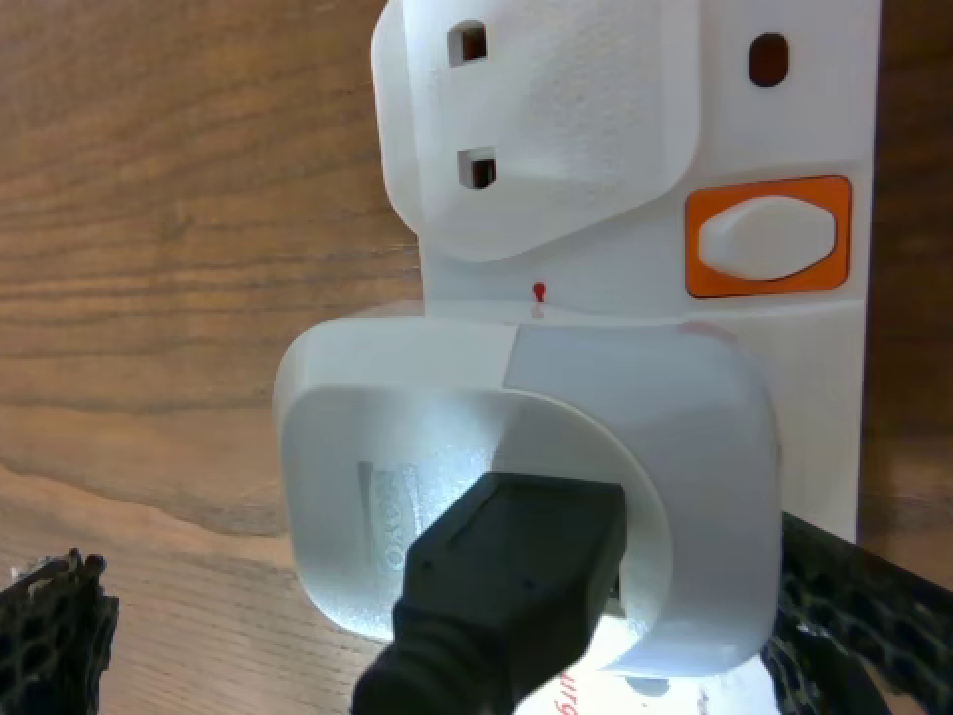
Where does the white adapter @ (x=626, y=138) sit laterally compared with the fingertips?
That's 3.1cm to the right.
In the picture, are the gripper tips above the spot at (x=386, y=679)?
Yes.
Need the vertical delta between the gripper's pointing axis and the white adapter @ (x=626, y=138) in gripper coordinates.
Shift 6.2cm up to line up.
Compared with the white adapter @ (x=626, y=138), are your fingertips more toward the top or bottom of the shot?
The fingertips are nearer the bottom of the shot than the white adapter @ (x=626, y=138).
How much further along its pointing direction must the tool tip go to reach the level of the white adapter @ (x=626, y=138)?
2.1cm in the pointing direction.
